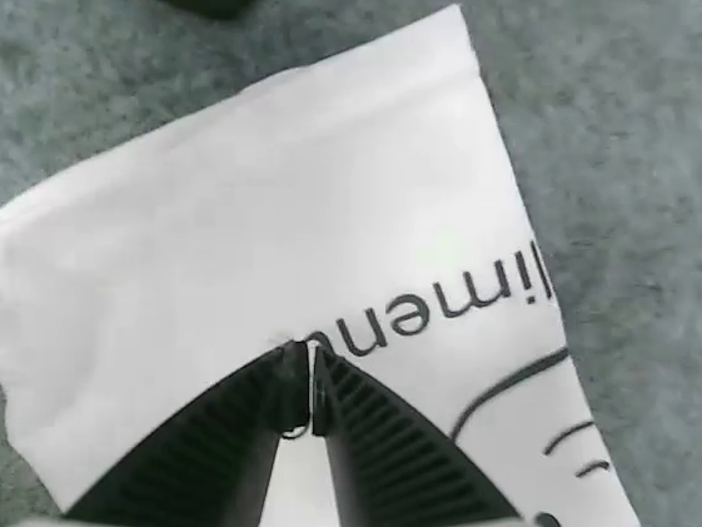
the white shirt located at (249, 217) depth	16 centimeters
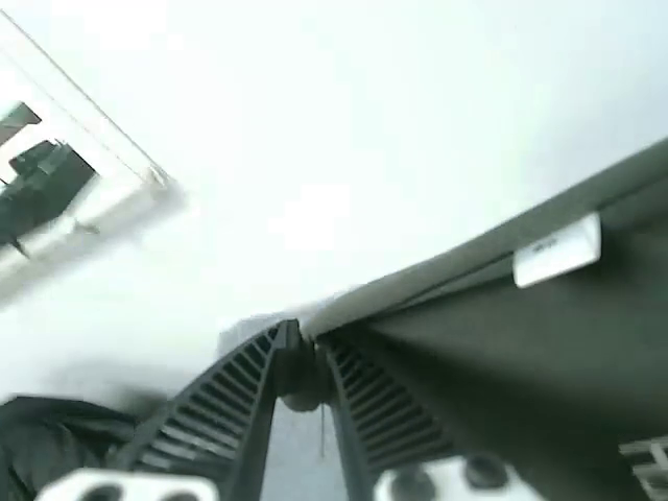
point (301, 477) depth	43 centimeters
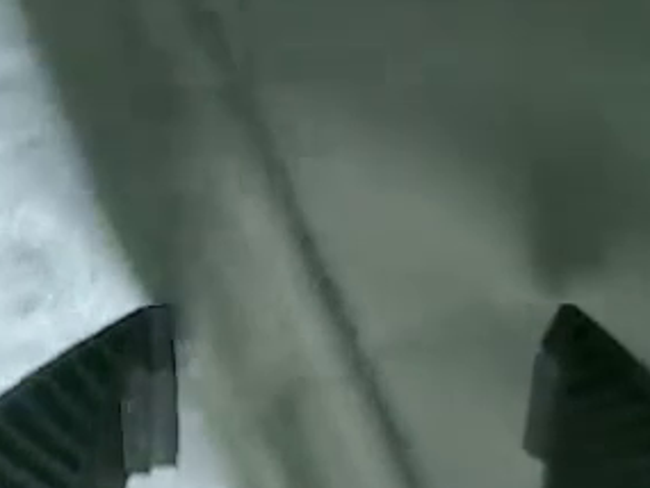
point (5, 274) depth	15 centimeters
